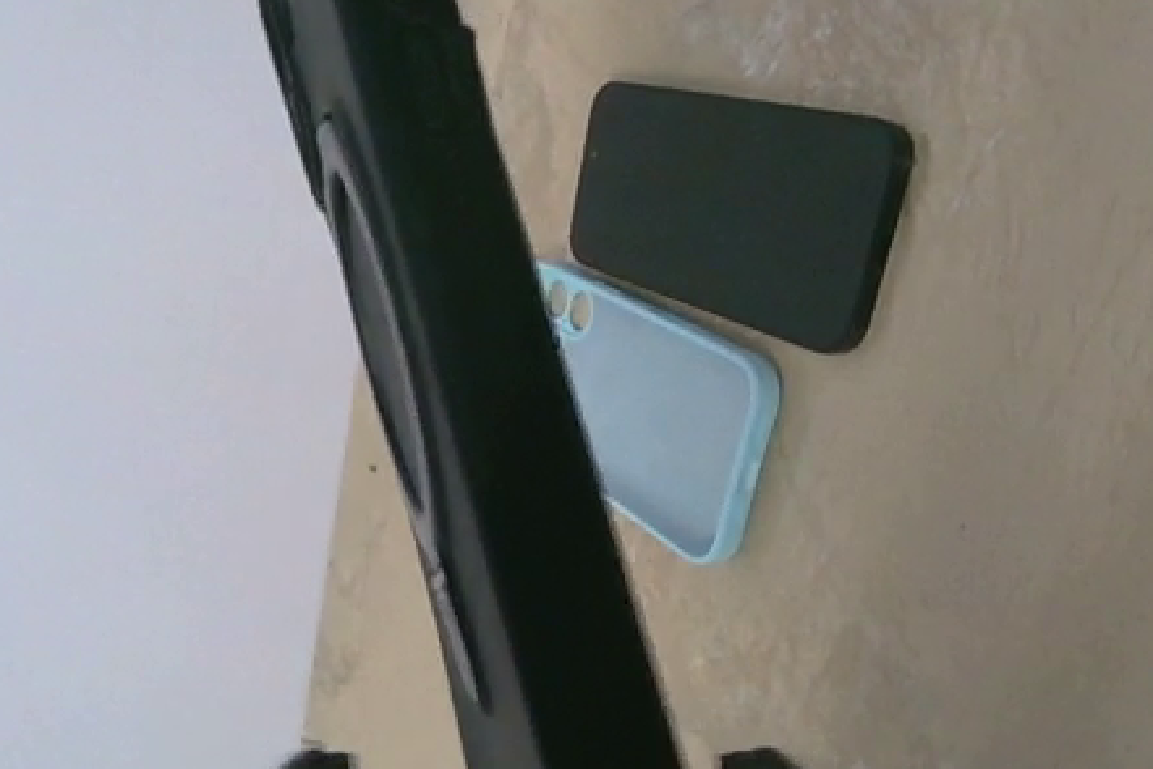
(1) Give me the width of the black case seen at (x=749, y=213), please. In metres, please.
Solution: About 0.070 m
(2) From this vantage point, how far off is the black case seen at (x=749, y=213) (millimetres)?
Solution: About 336 mm
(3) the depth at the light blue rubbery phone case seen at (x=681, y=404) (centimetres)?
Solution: About 37.1 cm
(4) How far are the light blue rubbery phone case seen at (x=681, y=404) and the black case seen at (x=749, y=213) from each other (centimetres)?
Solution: About 7.3 cm
